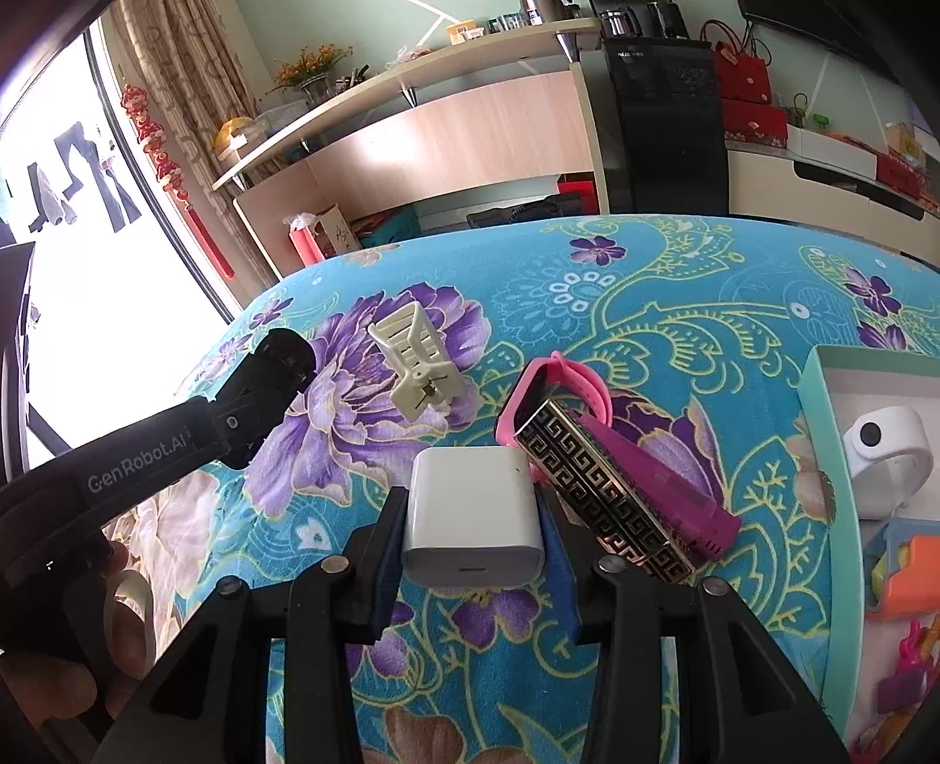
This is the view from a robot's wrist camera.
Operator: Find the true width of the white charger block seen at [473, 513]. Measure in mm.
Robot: 38 mm
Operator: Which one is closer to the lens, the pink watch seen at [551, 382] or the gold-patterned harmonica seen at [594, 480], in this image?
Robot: The gold-patterned harmonica
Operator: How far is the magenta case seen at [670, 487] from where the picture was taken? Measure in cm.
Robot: 11.3 cm
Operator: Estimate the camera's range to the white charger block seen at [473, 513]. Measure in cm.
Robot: 9.9 cm
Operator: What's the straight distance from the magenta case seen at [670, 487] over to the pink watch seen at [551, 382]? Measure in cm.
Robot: 8.0 cm
